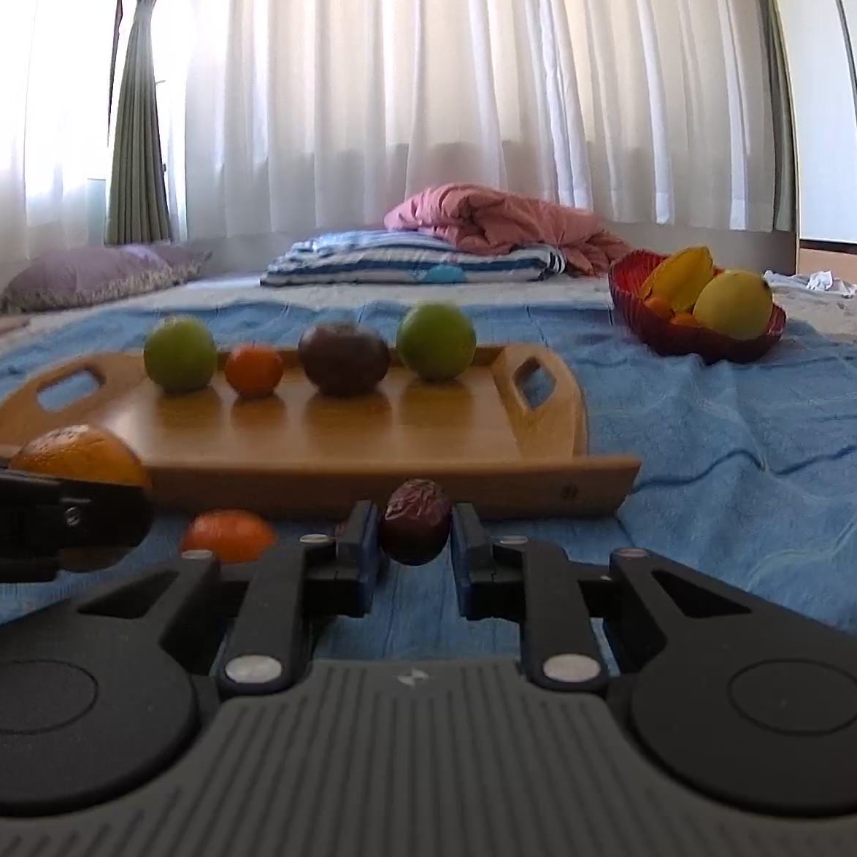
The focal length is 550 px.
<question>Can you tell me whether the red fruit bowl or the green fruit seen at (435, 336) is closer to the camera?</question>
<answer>The green fruit.</answer>
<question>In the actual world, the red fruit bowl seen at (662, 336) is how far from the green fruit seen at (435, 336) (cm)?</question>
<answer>Around 26.4 cm.</answer>
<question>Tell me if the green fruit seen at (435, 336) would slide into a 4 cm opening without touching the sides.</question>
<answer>No.</answer>
